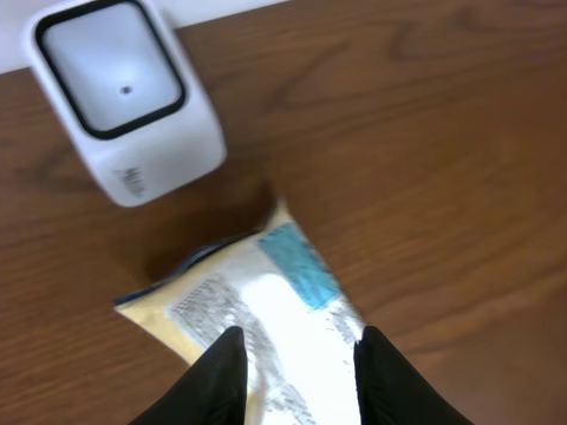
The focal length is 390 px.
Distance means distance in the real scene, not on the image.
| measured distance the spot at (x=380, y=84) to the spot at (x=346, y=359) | 0.25 m |
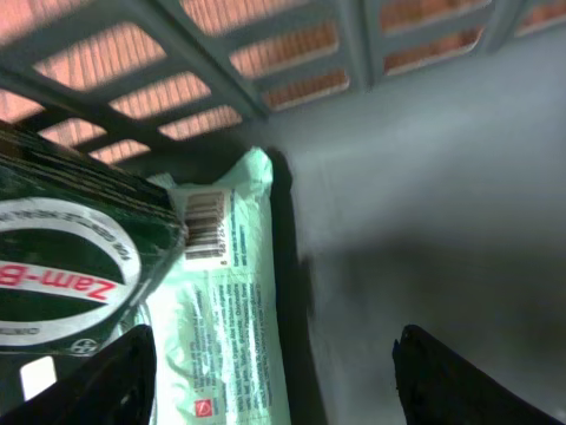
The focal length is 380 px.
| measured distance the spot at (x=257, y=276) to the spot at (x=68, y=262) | 0.06 m |
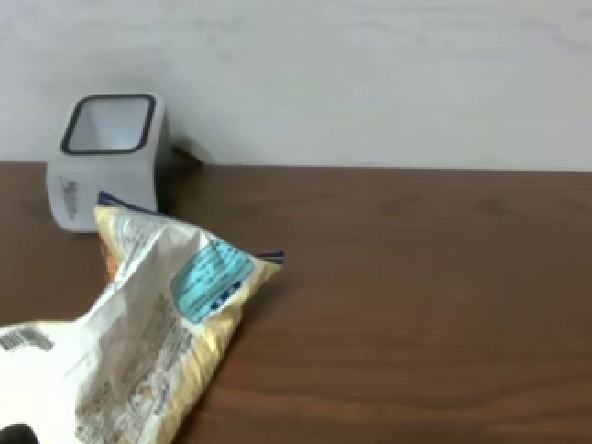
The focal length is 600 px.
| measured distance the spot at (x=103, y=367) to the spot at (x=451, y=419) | 0.18 m |
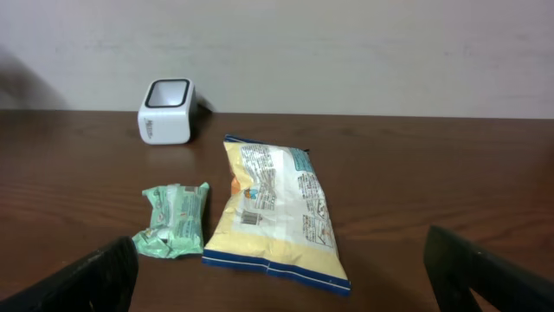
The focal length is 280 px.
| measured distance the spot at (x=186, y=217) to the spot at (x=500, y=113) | 0.64 m |
